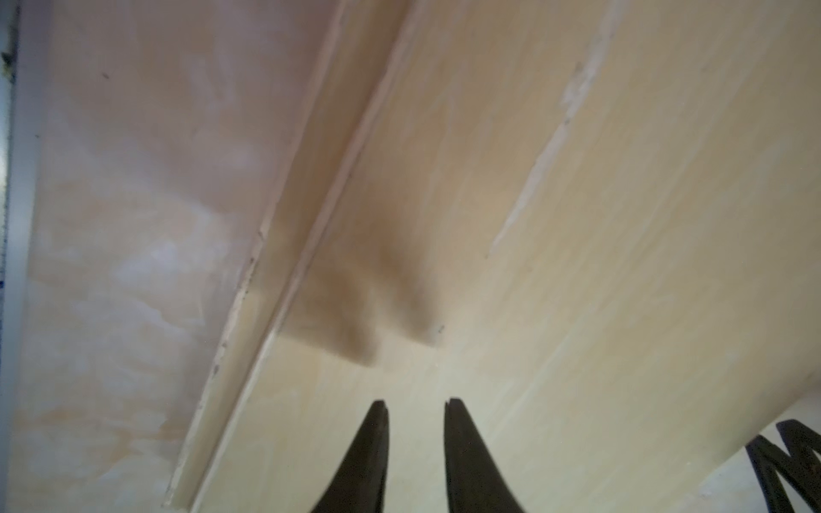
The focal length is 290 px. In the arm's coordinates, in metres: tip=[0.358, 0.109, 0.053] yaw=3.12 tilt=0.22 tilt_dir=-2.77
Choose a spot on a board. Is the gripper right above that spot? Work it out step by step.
Board: at (578, 289)
Where the gripper would land: (404, 369)
Offset right in the picture ≈ 0.066 m
Offset up in the picture ≈ 0.029 m
Picture right, in the arm's axes = (cos(yaw), sin(yaw)) = (cos(3.12), sin(3.12)) = (-1.000, 0.022)
Picture up, in the arm's axes = (-sin(yaw), cos(yaw)) = (-0.022, -1.000)
Move = offset right · picture right + offset up · picture up = 0.066 · (-1.000, 0.022) + 0.029 · (-0.022, -1.000) = (-0.067, -0.028) m
New position = tip + move = (0.358, 0.109) + (-0.067, -0.028) = (0.291, 0.081) m
Length of the move = √((-0.067)² + (-0.028)²) = 0.073 m
Lined up (within 0.02 m)? 0.073 ≥ 0.02, so no
